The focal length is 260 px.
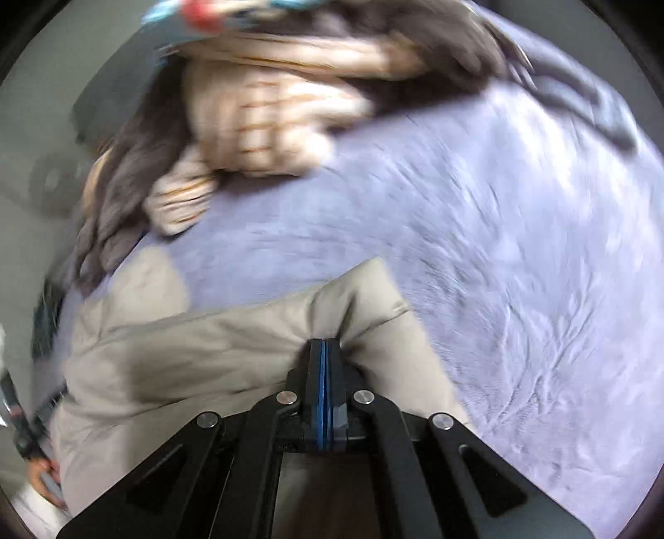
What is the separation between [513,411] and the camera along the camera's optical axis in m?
0.09

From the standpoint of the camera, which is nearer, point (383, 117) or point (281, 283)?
point (281, 283)

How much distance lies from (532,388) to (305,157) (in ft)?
0.72

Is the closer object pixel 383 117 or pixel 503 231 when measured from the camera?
pixel 503 231

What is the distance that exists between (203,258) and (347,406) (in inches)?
7.65

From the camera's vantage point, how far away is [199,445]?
5.6cm

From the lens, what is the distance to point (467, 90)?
15.6cm

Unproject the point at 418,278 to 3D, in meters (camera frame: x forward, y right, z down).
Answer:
(0.133, 0.051, -0.003)

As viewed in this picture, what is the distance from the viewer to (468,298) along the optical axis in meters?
0.12

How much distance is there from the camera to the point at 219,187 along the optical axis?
0.25 m

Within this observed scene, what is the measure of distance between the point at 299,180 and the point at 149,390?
196 millimetres

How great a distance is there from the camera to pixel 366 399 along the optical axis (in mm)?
78

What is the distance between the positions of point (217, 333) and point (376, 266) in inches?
3.52

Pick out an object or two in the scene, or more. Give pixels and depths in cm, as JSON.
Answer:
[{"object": "jacket", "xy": [207, 353], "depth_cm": 12.2}]

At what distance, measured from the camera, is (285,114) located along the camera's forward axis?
0.17 m

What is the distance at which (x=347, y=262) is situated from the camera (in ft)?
0.50

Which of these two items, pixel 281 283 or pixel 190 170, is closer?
pixel 281 283

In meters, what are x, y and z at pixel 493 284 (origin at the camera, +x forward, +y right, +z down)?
(0.115, 0.090, 0.000)
